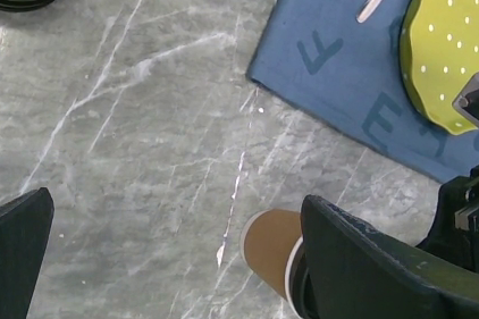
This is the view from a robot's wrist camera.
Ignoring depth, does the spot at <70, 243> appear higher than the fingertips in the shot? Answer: no
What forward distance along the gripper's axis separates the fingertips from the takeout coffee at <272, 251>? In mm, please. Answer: 88
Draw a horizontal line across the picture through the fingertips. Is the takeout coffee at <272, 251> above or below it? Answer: below
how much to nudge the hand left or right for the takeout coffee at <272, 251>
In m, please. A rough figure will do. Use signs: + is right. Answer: 0.07
